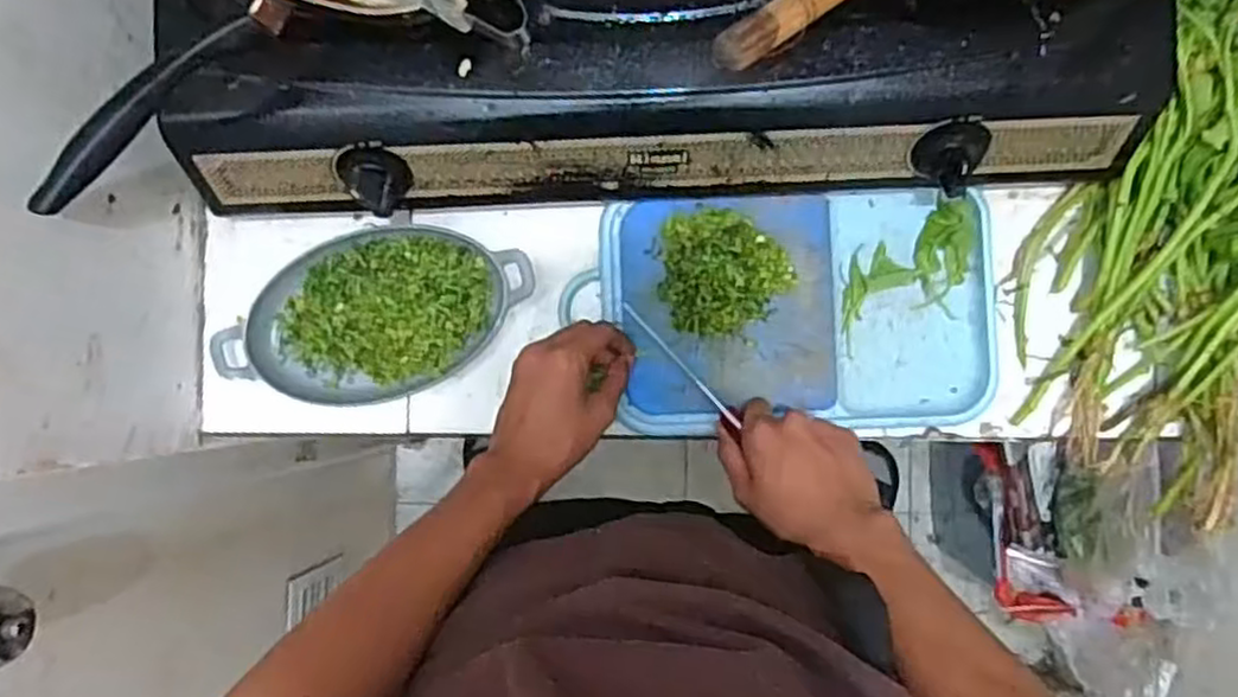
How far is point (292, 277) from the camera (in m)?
0.65
